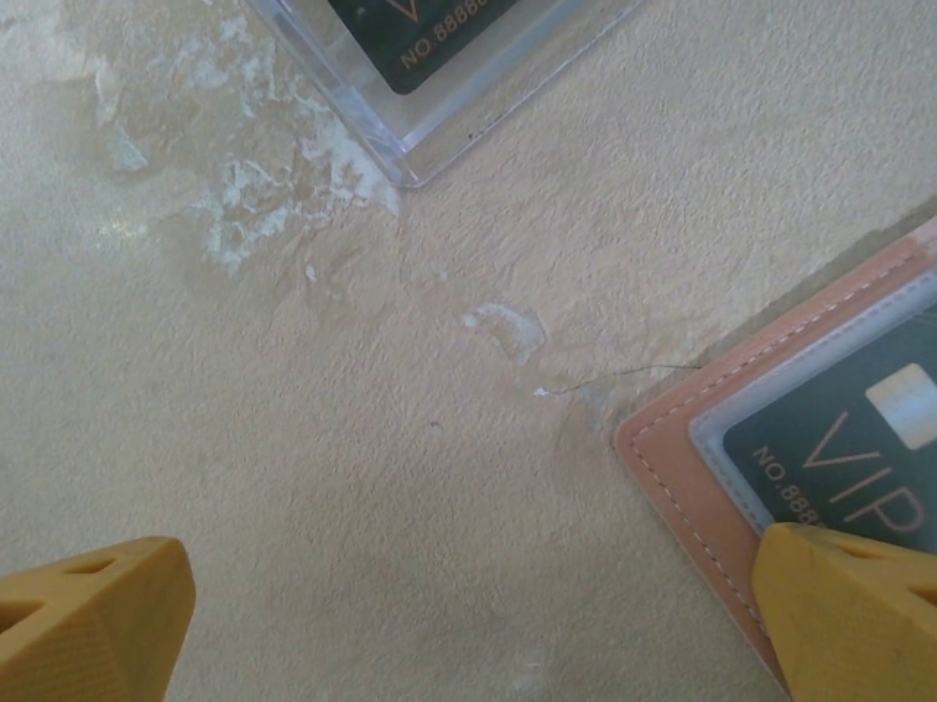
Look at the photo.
**Question:** If I draw an arrow from the gripper to the dark credit card at column 838, row 457, does it point right or left? Return JSON.
**Answer:** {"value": "right"}

**Question:** Were the card holder at column 718, row 515 exchanged with an item placed at the very middle of the picture, in which direction, right or left, would the card holder at column 718, row 515 be carried? Return JSON.
**Answer:** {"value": "left"}

**Question:** Is the claim 'the card holder at column 718, row 515 is not on the right side of the photo' correct? Return JSON.
**Answer:** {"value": "no"}

**Question:** If the dark credit card at column 838, row 457 were pushed to the left in the image, would it end up nearer the photo's centre? Return JSON.
**Answer:** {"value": "yes"}

**Question:** Treating the image as a 2D array with row 0 at the bottom, is the dark credit card at column 838, row 457 in a higher-numbered row than the dark VIP card at column 407, row 37? Return JSON.
**Answer:** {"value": "no"}

